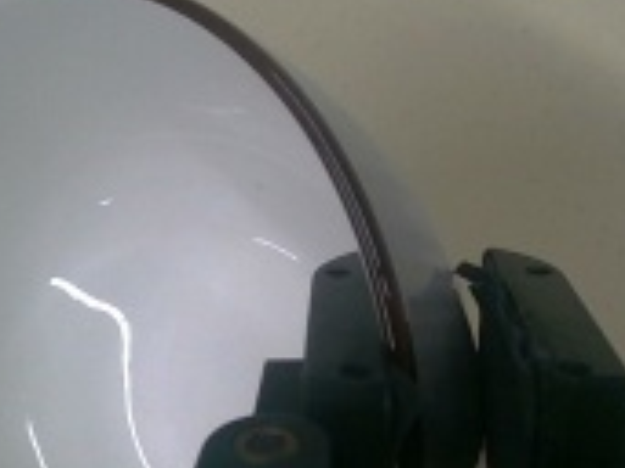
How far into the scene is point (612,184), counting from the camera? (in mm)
Around 153 millimetres.
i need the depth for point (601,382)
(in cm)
Around 7.2 centimetres.
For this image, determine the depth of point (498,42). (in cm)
Around 16.6 centimetres.
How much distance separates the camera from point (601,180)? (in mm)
Around 154 millimetres.
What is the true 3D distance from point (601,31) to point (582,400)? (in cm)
Around 10.6 centimetres.
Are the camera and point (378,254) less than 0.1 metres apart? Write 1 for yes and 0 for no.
1
